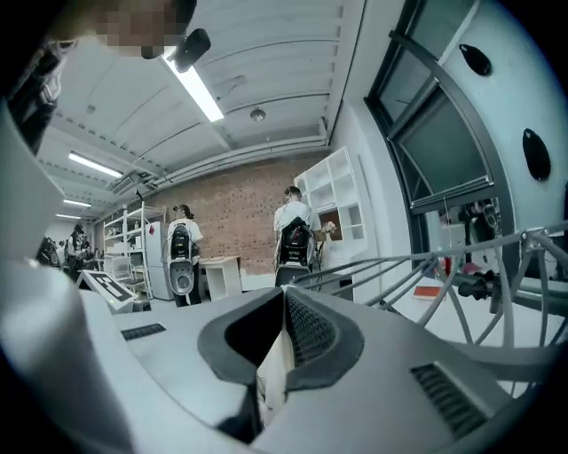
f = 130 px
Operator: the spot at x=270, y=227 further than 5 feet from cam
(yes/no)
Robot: yes
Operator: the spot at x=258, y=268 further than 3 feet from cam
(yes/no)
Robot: yes
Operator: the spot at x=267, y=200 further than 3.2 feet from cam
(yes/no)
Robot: yes
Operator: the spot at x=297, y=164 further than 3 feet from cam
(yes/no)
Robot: yes
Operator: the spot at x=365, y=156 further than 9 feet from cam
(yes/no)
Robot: no
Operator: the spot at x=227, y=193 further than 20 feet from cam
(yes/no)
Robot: no
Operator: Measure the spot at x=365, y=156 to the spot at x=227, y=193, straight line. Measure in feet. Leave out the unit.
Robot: 7.9
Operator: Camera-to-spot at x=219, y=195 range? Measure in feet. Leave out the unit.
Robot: 8.4
